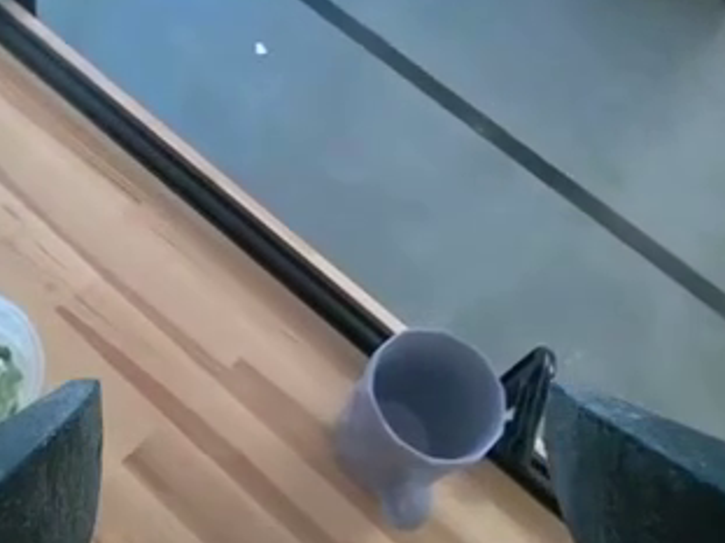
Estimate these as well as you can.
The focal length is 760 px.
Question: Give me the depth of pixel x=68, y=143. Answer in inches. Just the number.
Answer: 23.3

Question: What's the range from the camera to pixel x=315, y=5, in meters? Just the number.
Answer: 2.113

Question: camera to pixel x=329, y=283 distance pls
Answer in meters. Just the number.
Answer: 0.588

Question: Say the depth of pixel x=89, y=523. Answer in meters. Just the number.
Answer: 0.095

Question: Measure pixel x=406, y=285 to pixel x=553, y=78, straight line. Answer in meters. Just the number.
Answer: 0.929

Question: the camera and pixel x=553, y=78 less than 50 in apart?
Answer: no

